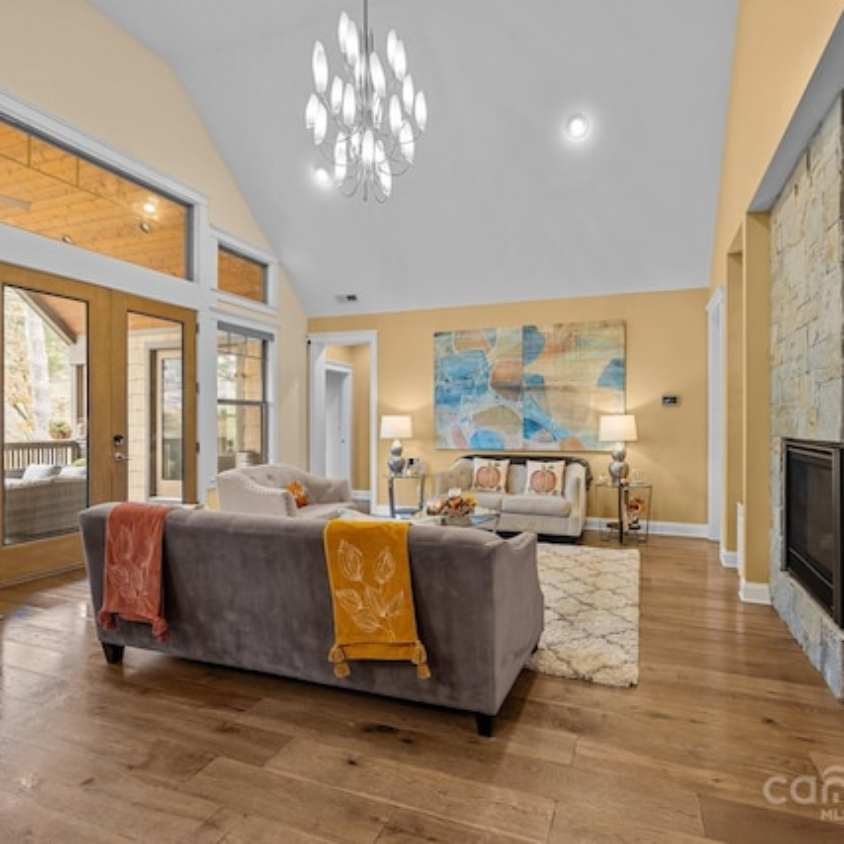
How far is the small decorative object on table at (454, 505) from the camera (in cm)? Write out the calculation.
Edge pixels: (425, 507), (476, 507)
True span ≈ 37.7 cm
Apparent span = 476 - 425 = 51 px
Focal length ≈ 500 px
Depth = focal length · true span / apparent span = 500 · 37.7 / 51 = 369.6 cm
